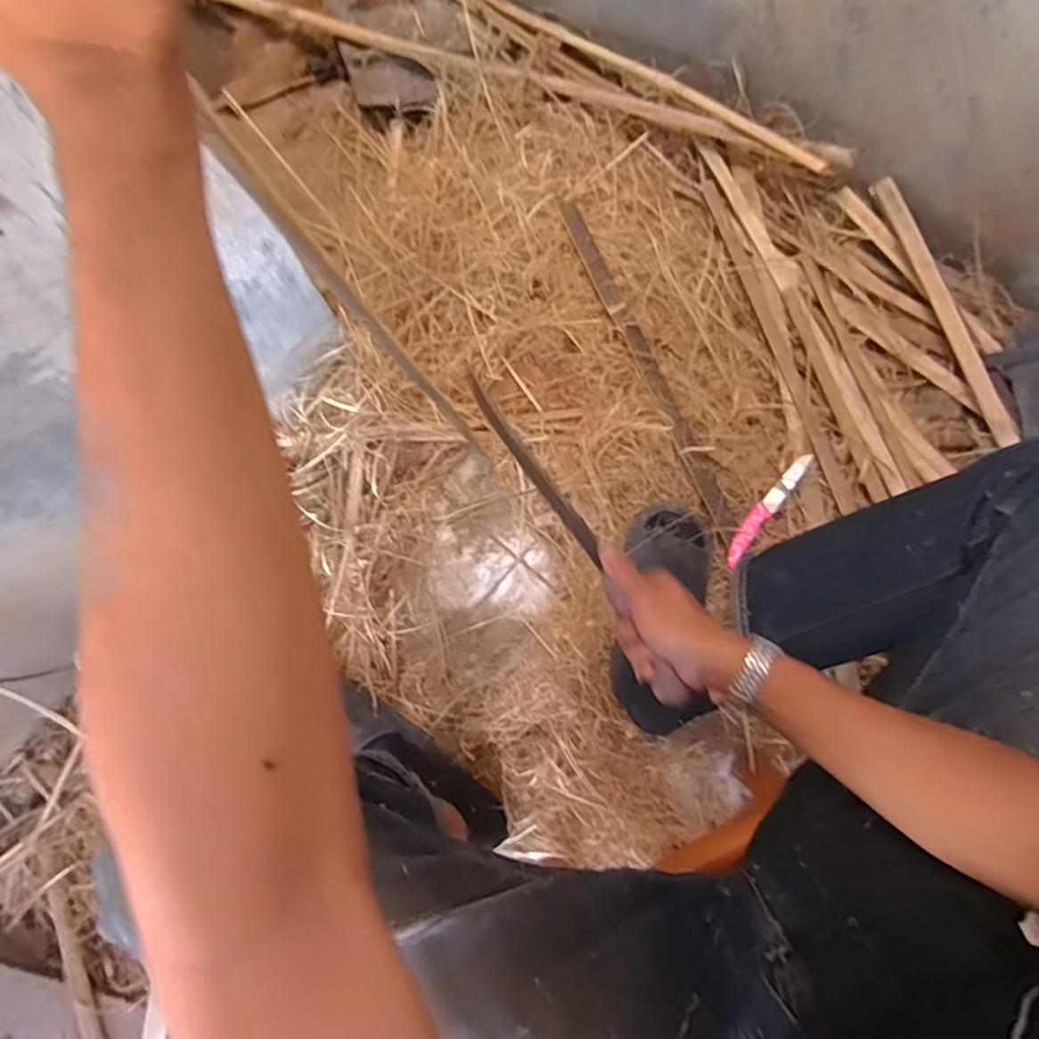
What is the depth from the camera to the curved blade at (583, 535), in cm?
59.8
